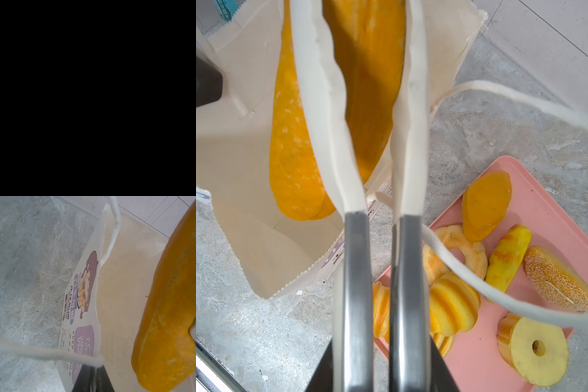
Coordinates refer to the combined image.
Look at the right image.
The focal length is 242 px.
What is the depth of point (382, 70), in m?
0.088
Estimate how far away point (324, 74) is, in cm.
7.2
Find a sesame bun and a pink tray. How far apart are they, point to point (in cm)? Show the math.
Sesame bun: at (556, 282), depth ≈ 35.6 cm
Pink tray: at (572, 233), depth ≈ 43.6 cm
Difference across the image ≈ 10.4 cm
Depth difference = 43.6 - 35.6 = 8.0 cm
Distance = √(difference across the image² + depth difference²) = √(10.4² + 8.0²) = 13.1 cm
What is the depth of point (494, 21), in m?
0.498
